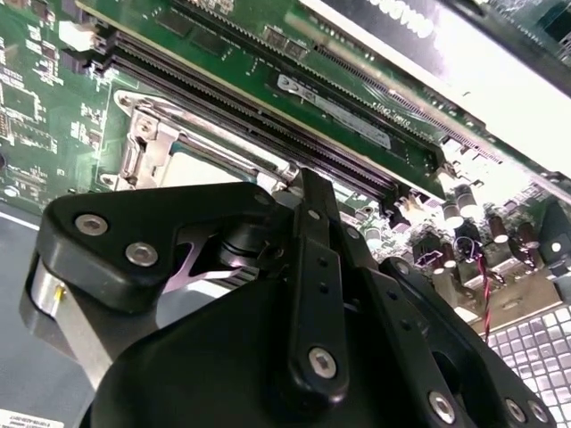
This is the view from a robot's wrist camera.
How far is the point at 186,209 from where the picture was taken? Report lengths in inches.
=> roughly 3.7 in
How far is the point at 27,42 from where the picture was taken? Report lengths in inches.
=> roughly 5.6 in
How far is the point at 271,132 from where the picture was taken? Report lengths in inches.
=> roughly 6.1 in
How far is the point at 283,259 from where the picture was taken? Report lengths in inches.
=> roughly 4.1 in
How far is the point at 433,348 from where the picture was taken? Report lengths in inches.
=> roughly 4.0 in
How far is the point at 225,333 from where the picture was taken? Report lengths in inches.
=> roughly 2.7 in
